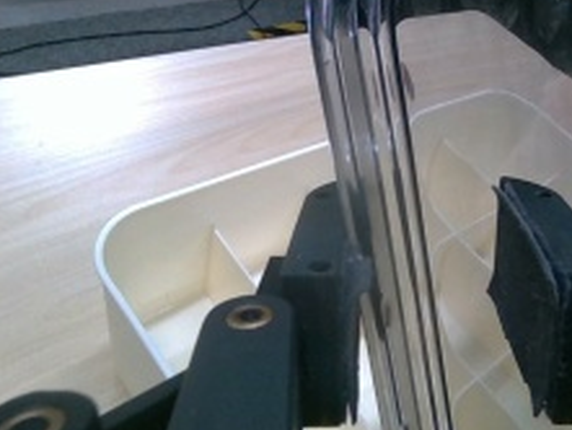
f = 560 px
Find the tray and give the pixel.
[164, 255]
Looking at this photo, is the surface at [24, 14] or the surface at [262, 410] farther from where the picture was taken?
The surface at [24, 14]
